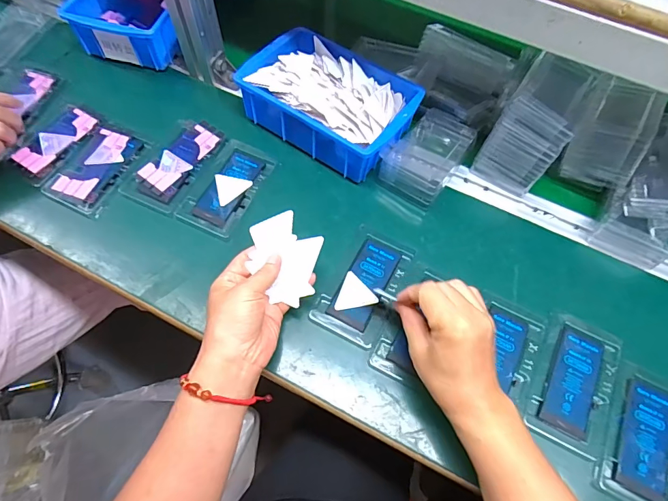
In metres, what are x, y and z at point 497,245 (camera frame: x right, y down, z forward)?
(0.189, -0.006, 0.475)

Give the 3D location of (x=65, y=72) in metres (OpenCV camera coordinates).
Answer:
(-0.368, -0.245, 0.564)

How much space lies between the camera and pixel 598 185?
496mm

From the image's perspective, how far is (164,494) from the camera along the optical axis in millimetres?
315

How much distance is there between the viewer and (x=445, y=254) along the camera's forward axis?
0.467 m

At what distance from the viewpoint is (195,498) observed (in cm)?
32.7

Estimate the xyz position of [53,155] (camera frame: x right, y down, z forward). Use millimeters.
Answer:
(-341, -116, 499)

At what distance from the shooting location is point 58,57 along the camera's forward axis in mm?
582

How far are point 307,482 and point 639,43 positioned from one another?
0.554 m

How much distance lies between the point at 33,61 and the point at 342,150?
0.460 metres

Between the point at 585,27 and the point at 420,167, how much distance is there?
0.751 feet

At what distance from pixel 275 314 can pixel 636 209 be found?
1.346 ft

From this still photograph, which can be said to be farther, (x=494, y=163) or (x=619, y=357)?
(x=494, y=163)

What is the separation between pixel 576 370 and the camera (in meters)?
0.410

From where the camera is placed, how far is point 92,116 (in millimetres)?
526

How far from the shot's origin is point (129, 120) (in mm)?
533

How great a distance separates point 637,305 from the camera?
449mm

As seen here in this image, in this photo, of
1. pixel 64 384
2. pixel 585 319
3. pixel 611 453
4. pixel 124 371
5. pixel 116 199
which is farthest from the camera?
pixel 124 371

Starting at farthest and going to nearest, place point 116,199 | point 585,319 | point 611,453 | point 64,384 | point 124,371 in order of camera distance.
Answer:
point 124,371
point 64,384
point 116,199
point 585,319
point 611,453

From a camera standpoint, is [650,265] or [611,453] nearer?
[611,453]

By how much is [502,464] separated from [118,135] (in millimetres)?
544

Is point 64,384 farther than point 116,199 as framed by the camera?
Yes

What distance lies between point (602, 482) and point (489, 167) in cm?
34.5
